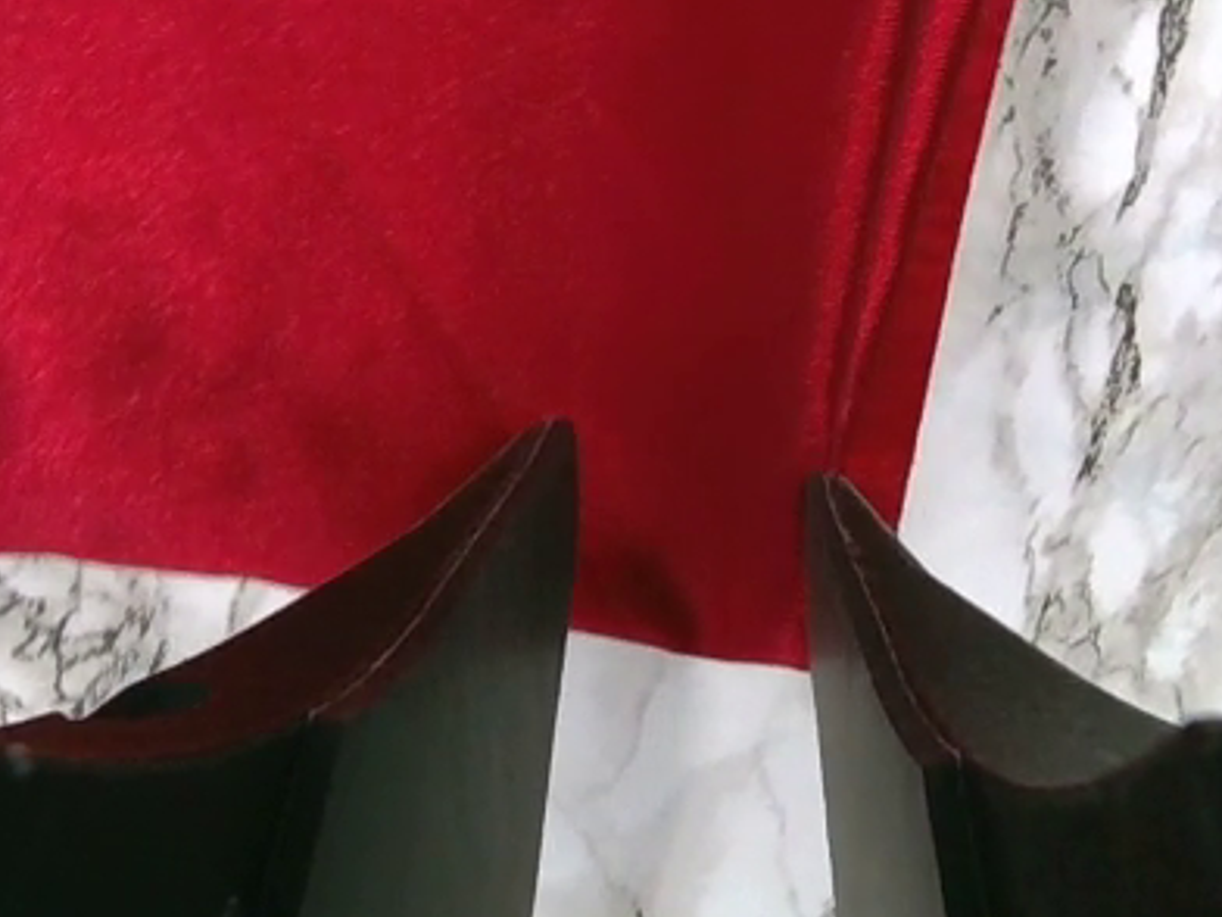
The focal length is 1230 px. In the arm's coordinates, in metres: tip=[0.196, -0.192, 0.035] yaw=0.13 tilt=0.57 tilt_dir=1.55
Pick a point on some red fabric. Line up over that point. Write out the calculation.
Red fabric: at (331, 35)
Spot straight below the gripper: (672, 447)
Offset right in the image: about -0.039 m
Offset up in the image: about 0.055 m
Image right, in the arm's axes = (cos(yaw), sin(yaw)) = (cos(0.13), sin(0.13)) = (0.992, 0.130)
Image up, in the arm's axes = (-sin(yaw), cos(yaw)) = (-0.130, 0.992)
Move = offset right * image right + offset up * image up = -0.039 * (0.992, 0.130) + 0.055 * (-0.130, 0.992) = (-0.046, 0.049) m
New position = tip + move = (0.196, -0.192) + (-0.046, 0.049) = (0.150, -0.143) m
Distance to move = sqrt((-0.046)^2 + 0.049^2) = 0.067 m
Lined up before the move (within 0.02 m)? 0.067 >= 0.02, so no
